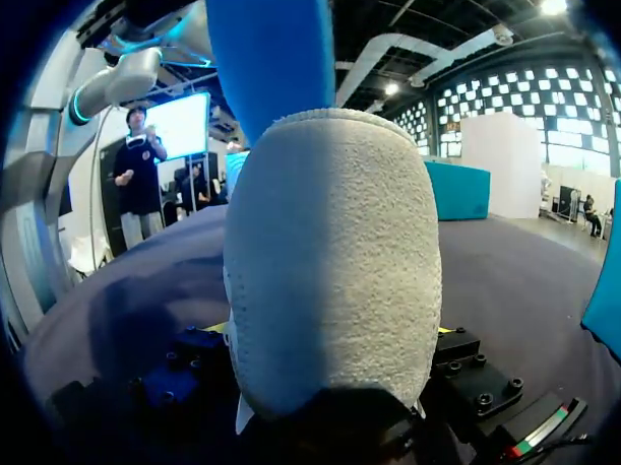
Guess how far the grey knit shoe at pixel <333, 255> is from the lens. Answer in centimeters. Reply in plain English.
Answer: Looks like 5 cm.
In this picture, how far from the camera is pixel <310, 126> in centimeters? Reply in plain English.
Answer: Maybe 6 cm.
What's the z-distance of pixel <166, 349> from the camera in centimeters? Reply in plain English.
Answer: Close to 12 cm.
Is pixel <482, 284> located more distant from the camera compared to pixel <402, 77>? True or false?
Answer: false
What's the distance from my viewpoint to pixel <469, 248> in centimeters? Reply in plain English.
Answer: Maybe 27 cm.
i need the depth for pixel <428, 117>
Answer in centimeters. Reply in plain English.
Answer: 516 cm, roughly.
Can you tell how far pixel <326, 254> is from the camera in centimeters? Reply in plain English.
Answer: Around 5 cm.
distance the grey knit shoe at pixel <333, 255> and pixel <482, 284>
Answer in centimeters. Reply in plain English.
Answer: I get 22 cm.
